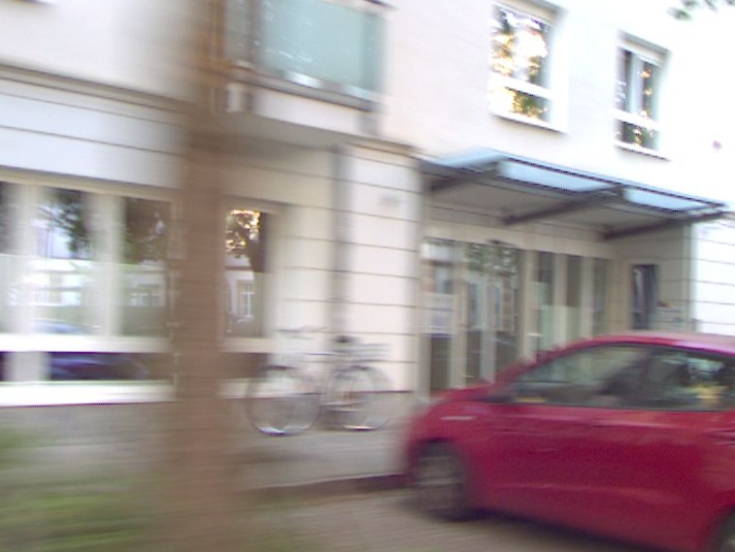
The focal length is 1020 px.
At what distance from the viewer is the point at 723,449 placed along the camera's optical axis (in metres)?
6.16

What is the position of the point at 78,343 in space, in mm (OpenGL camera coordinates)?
(-2672, -590, -9271)

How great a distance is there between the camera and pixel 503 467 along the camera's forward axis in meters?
7.19

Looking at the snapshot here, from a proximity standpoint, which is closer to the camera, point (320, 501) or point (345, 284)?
point (320, 501)

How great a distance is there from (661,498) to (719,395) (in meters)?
0.89

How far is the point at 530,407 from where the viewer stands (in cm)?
713

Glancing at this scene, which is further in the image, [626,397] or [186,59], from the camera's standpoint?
[626,397]

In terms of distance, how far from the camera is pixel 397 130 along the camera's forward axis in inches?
475

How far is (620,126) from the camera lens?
1537 centimetres

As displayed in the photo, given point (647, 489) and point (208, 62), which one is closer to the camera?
point (208, 62)

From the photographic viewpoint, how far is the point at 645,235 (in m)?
17.4

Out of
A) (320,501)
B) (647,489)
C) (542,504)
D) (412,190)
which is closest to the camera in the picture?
(647,489)

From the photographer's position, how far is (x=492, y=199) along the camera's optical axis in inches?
600

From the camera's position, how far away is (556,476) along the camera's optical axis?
6885mm

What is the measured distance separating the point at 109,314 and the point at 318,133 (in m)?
2.80

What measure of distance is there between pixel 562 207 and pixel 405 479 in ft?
25.5

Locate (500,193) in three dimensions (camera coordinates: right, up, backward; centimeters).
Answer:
(182, 109, -1447)

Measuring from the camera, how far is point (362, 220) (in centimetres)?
1163

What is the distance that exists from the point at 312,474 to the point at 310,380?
114 inches

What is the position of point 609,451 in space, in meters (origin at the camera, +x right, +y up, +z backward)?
(1.54, -1.08, -6.63)

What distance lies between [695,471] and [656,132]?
11.3m

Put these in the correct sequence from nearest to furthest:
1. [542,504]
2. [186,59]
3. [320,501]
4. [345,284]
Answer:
[186,59] → [542,504] → [320,501] → [345,284]

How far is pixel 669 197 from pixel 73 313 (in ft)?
33.7
